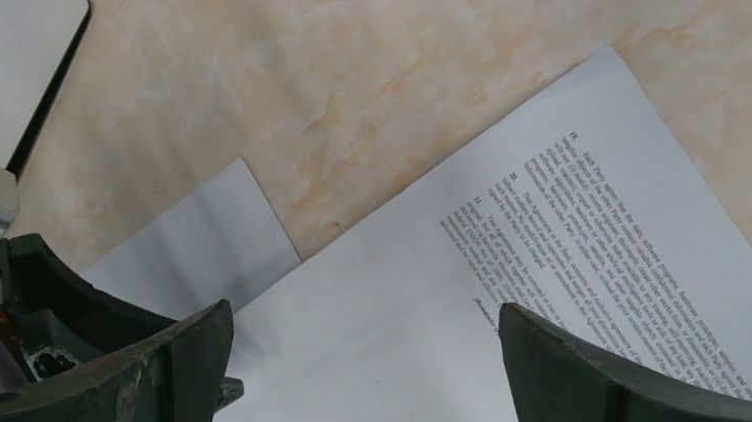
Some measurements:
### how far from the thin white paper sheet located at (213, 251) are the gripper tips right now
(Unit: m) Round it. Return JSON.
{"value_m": 0.17}

